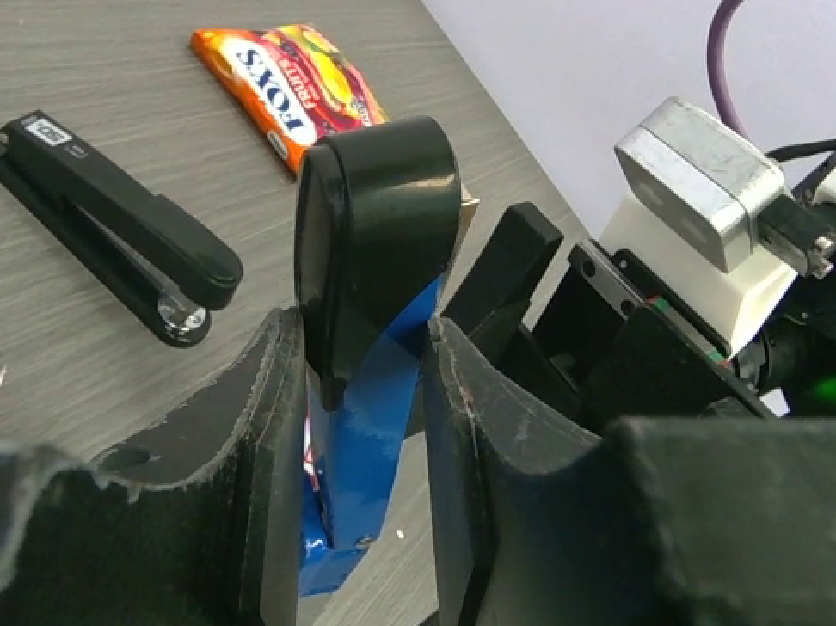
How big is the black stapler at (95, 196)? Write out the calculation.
Physical size ≈ 13.9 cm
Edge pixels: (16, 120), (210, 308)
Apparent size = √((210 - 16)² + (308 - 120)²) = 270 px
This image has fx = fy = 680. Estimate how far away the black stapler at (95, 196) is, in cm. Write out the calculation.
Depth = focal length × physical size / apparent size = 680 × 13.9 / 270 = 35.0 cm
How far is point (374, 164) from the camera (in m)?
0.113
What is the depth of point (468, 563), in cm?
8.0
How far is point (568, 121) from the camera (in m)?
0.846
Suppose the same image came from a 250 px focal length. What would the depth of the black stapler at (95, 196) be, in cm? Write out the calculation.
Depth = focal length × physical size / apparent size = 250 × 13.9 / 270 = 12.9 cm
